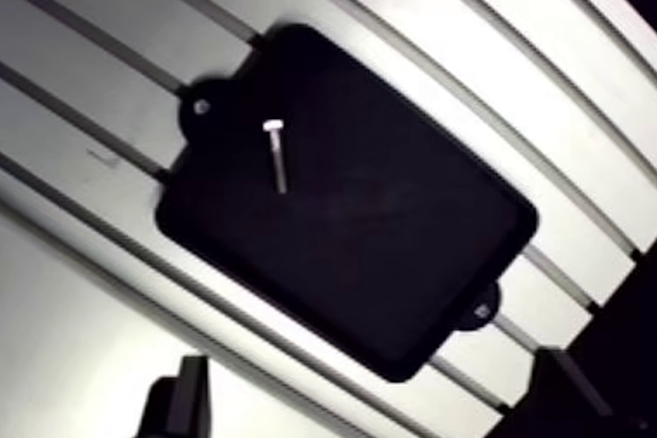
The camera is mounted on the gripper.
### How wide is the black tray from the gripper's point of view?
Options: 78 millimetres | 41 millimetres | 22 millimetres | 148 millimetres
148 millimetres

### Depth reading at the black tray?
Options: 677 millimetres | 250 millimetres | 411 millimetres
411 millimetres

